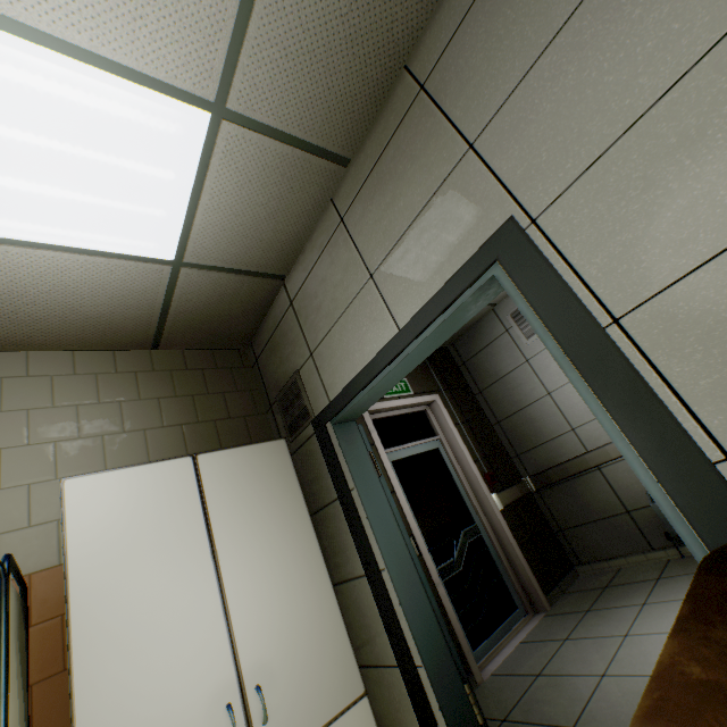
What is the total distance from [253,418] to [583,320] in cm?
264

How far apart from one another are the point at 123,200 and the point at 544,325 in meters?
2.14

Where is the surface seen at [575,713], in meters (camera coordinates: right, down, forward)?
(1.24, 2.05, 2.13)

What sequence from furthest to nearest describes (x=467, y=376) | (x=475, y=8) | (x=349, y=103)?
(x=467, y=376)
(x=349, y=103)
(x=475, y=8)

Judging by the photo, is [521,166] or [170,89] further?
[170,89]

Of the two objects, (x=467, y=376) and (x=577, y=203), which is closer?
(x=577, y=203)

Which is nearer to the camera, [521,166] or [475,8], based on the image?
[521,166]

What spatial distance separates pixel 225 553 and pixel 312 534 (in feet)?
1.73

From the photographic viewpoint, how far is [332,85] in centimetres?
183

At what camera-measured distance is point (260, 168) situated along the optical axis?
2053 mm

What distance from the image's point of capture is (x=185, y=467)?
6.82 ft

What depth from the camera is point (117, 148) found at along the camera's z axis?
170 cm

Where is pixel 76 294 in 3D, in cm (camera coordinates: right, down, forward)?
(-180, -43, 229)

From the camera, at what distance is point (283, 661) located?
182 cm

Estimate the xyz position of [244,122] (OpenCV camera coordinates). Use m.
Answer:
(-0.60, -1.22, 1.83)

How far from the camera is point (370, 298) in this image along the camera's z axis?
214 centimetres

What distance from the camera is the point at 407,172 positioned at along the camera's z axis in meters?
1.90

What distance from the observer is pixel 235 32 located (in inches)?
60.1

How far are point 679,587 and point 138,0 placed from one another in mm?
4974

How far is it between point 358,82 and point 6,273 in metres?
2.16

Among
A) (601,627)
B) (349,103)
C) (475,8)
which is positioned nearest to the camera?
(475,8)

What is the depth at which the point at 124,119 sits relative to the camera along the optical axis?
5.32ft

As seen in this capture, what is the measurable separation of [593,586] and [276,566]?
3.58m
